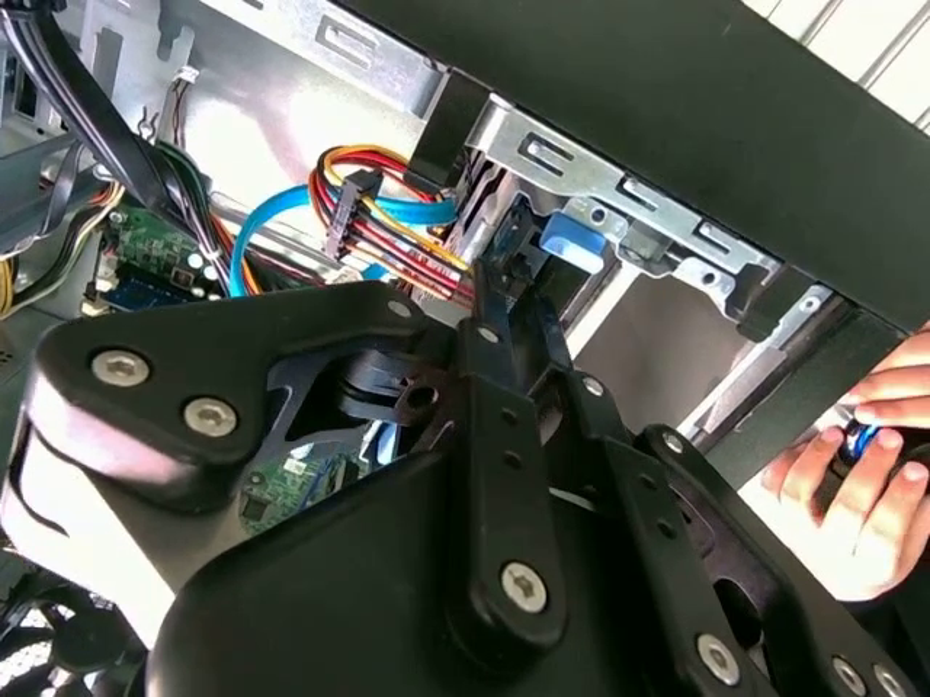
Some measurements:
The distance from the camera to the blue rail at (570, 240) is one hundred forty-three millimetres.
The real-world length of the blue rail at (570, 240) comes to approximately sixteen millimetres.
